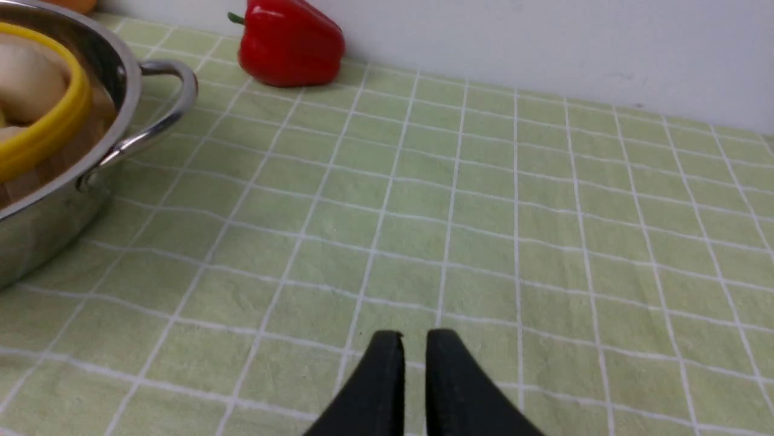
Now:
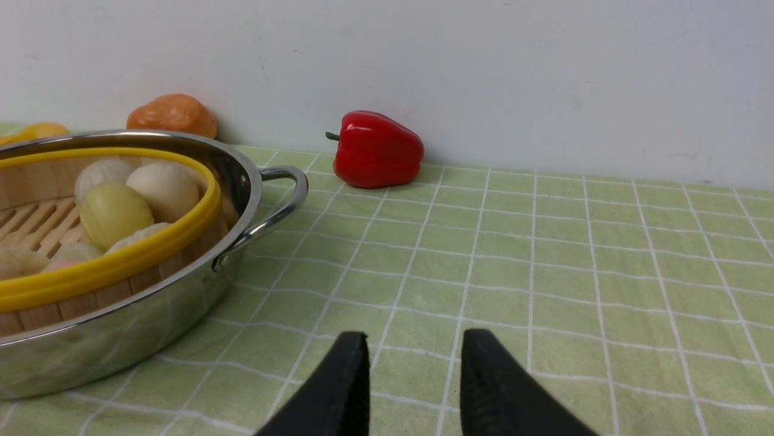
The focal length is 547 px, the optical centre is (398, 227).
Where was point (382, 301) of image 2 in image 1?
[288, 226]
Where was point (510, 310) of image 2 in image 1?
[425, 243]
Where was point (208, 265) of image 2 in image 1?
[70, 186]
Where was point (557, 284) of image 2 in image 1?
[477, 215]
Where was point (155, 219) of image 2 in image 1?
[6, 118]
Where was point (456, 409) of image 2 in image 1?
[359, 353]
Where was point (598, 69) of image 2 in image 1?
out of view
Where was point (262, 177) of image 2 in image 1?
[142, 71]
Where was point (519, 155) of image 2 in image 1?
[451, 61]
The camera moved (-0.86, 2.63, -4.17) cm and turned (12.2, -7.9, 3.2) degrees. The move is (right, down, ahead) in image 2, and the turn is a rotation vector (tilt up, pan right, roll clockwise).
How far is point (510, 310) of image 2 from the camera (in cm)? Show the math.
In image 1: (425, 243)
Lens distortion: small
Without the rotation = (425, 243) rotated by (-12.2, 7.9, -3.2) degrees = (508, 360)
Parallax in y = 360 - 310 = 50 px
Pixels from centre = 360 - 227 = 133 px
Depth = (focal length * move down - pixels from centre * move ahead) / parallax = (547 * 2.63 - 133 * (-4.17)) / 50 = (1438.61 - (-554.61)) / 50 = 1993.22 / 50 = 39.9 cm
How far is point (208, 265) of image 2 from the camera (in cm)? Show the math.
In image 1: (70, 186)
Lens distortion: small
Without the rotation = (70, 186) rotated by (-12.2, 7.9, -3.2) degrees = (164, 317)
Parallax in y = 317 - 265 = 52 px
Pixels from centre = 317 - 227 = 90 px
Depth = (focal length * move down - pixels from centre * move ahead) / parallax = (547 * 2.63 - 90 * (-4.17)) / 52 = (1438.61 - (-375.3)) / 52 = 1813.91 / 52 = 34.9 cm
